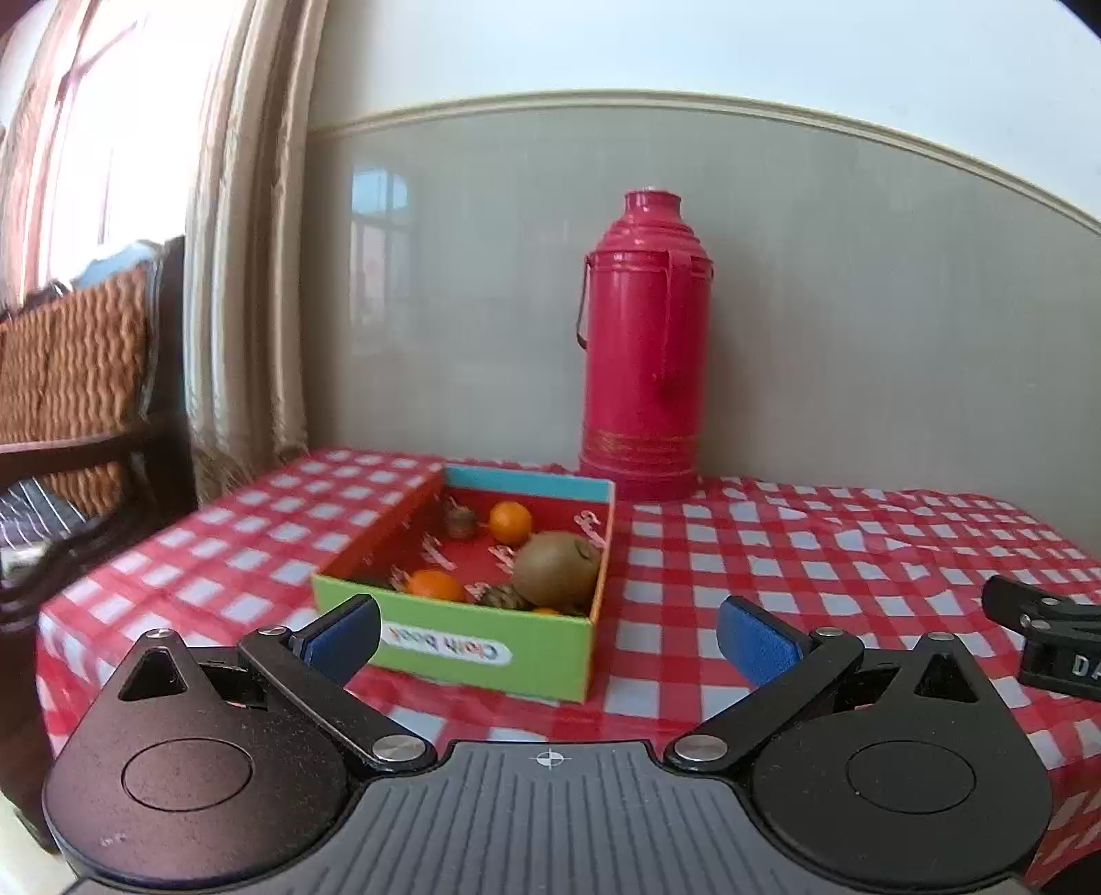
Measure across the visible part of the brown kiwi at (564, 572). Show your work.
True size ≈ 5.2 cm
Opposite edges: (513, 561), (597, 580)
Size in pixels = √((597 − 513)² + (580 − 561)²) = 86 px
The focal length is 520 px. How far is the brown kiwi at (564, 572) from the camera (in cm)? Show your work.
Depth = focal length × true size ÷ size in pixels = 520 × 5.2 ÷ 86 = 31.4 cm
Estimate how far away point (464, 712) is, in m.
0.252
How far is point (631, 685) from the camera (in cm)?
28.1
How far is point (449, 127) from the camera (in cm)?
62.7
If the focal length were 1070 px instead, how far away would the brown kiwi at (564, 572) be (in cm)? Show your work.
Depth = focal length × true size ÷ size in pixels = 1070 × 5.2 ÷ 86 = 64.7 cm
